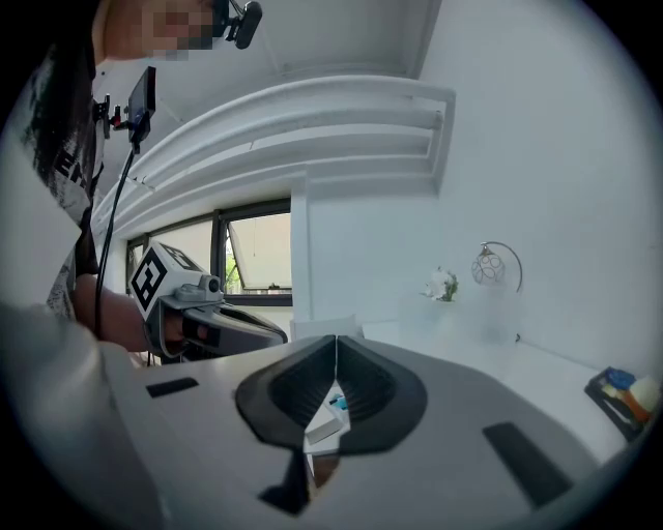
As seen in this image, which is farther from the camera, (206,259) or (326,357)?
(206,259)

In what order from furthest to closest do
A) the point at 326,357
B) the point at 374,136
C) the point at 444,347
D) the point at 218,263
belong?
the point at 218,263 > the point at 374,136 > the point at 444,347 > the point at 326,357

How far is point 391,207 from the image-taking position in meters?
0.98

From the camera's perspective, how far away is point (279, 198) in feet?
4.24

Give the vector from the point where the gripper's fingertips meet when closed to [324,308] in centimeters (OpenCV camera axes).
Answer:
(-5.7, 24.0, 87.1)

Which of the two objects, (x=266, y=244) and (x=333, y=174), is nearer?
(x=333, y=174)

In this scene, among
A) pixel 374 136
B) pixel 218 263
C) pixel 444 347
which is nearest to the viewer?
pixel 444 347

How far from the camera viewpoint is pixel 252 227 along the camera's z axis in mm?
1367

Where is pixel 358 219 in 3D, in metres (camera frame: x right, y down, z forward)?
(0.158, -0.284, 0.997)

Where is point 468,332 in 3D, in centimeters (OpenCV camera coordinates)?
(48.7, 25.4, 43.9)

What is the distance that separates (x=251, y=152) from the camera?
97.3 centimetres

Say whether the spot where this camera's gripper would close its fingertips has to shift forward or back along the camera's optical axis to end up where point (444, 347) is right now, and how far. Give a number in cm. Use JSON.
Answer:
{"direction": "forward", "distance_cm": 33.7}

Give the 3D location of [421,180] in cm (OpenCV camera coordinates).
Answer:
(62.5, -60.0, 97.6)

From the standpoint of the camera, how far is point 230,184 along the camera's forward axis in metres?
1.08

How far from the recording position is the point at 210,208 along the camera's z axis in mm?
1311

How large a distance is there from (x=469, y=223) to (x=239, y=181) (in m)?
1.60

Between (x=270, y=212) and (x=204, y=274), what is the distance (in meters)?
1.29

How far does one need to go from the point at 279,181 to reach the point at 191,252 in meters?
1.40

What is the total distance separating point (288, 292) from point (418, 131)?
1.61 m

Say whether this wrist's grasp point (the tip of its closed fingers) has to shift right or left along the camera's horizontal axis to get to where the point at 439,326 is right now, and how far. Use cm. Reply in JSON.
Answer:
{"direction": "right", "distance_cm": 37.4}

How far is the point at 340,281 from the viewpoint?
979 millimetres

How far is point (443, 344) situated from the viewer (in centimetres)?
44.8

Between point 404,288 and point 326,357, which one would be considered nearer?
point 326,357

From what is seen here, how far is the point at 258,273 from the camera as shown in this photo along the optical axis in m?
1.43

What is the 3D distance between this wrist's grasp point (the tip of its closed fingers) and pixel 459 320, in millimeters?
584

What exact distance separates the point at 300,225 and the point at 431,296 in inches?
32.70

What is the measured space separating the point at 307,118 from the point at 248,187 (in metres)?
0.67
